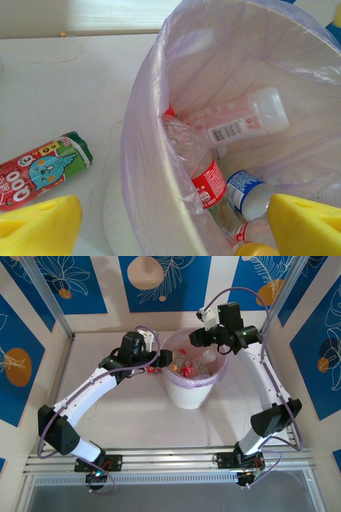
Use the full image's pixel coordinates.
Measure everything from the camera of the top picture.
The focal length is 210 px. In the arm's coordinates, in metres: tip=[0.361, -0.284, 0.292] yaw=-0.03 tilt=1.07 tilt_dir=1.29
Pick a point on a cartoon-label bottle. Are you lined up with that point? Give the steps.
Cartoon-label bottle: at (42, 170)
Spot straight below the gripper: (174, 205)
Offset right in the image ≈ -0.089 m
Offset up in the image ≈ 0.077 m
Image right, in the arm's axes = (cos(yaw), sin(yaw)) = (cos(-0.03), sin(-0.03)) = (1.000, -0.030)
Image up, in the arm's axes = (-sin(yaw), cos(yaw)) = (0.030, 1.000)
Move = offset right × image right + offset up × image up = -0.089 × (1.000, -0.030) + 0.077 × (0.030, 1.000) = (-0.087, 0.080) m
Goal = tip + move = (0.361, -0.284) + (-0.087, 0.080) = (0.274, -0.204) m
Distance to move = √((-0.087)² + 0.080²) = 0.118 m
Lined up (within 0.02 m)? 0.118 ≥ 0.02, so no
